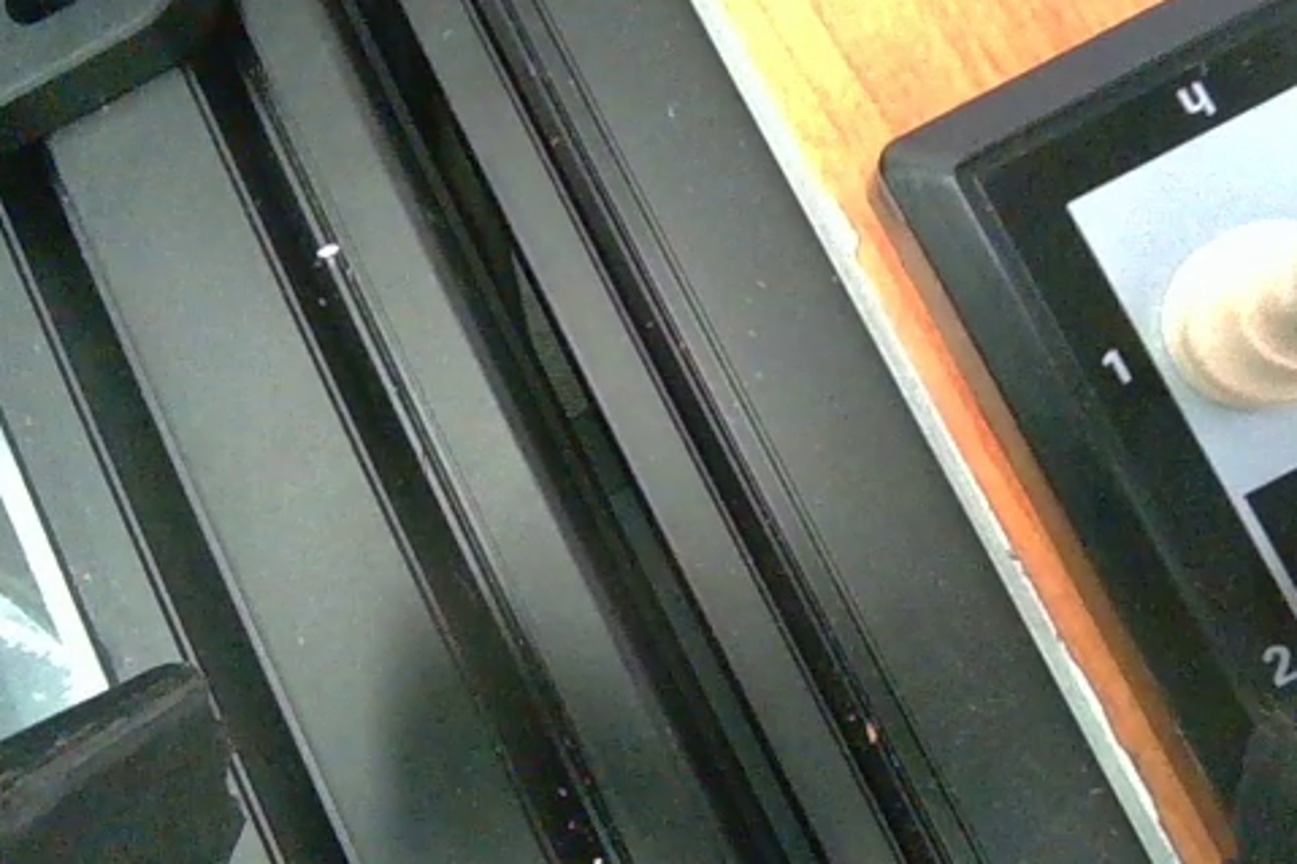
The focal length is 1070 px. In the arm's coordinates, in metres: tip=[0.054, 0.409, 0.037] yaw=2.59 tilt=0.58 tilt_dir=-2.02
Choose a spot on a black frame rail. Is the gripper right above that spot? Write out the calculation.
Black frame rail: at (540, 537)
Spot straight below the gripper: (765, 675)
Offset right in the picture ≈ -0.025 m
Offset up in the picture ≈ 0.018 m
Picture right, in the arm's axes = (cos(yaw), sin(yaw)) = (cos(2.59), sin(2.59)) = (-0.852, 0.524)
Picture up, in the arm's axes = (-sin(yaw), cos(yaw)) = (-0.524, -0.852)
Move = offset right × picture right + offset up × picture up = -0.025 × (-0.852, 0.524) + 0.018 × (-0.524, -0.852) = (0.012, -0.028) m
New position = tip + move = (0.054, 0.409) + (0.012, -0.028) = (0.066, 0.381) m
Distance to move = √(0.012² + (-0.028)²) = 0.030 m
Lined up (within 0.02 m)? 0.030 ≥ 0.02, so no
